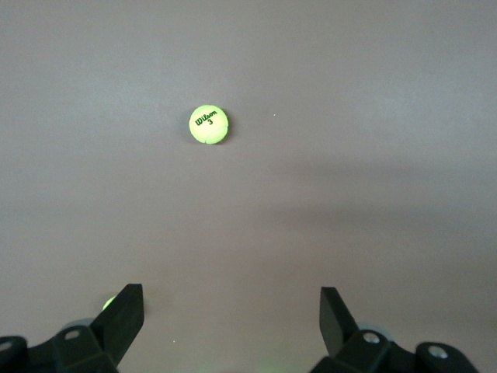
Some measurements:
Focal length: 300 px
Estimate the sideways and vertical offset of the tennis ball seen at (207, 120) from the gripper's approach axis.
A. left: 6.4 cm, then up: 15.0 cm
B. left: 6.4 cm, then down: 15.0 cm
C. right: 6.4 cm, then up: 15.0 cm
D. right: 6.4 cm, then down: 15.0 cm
A
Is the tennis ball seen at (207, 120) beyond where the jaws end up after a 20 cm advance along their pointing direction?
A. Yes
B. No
A
